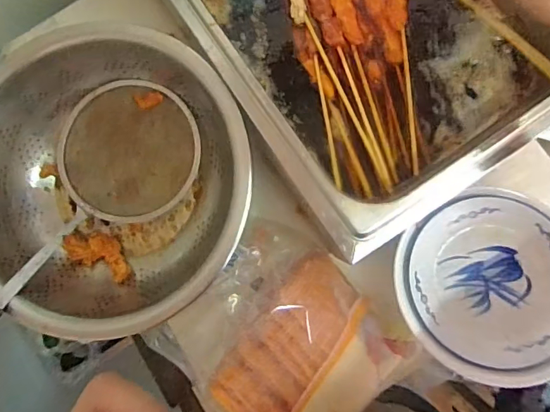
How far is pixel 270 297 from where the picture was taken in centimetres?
45.5

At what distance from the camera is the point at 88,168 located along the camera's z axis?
468mm

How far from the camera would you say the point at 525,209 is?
17.09 inches

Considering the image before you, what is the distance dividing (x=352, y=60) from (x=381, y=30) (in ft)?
0.14

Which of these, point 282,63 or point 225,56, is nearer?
point 225,56

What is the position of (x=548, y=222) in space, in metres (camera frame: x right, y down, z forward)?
(0.244, 0.013, 0.430)

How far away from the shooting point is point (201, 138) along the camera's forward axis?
0.45m

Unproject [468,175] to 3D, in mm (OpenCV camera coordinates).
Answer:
(151, -25, 369)

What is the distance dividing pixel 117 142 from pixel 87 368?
42.3 centimetres

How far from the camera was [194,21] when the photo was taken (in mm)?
385

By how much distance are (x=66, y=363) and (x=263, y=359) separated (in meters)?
0.43

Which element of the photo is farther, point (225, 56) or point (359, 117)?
point (359, 117)

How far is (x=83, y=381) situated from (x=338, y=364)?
459 millimetres

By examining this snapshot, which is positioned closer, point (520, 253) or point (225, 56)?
point (225, 56)

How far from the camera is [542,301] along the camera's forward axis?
432 millimetres

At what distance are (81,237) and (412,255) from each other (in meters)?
0.32

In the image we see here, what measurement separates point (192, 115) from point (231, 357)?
23.5 cm

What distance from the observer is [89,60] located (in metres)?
0.43

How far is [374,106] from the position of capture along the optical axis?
1.429ft

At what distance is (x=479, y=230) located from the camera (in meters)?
0.44

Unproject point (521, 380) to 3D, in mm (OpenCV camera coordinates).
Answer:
(208, 145, 419)
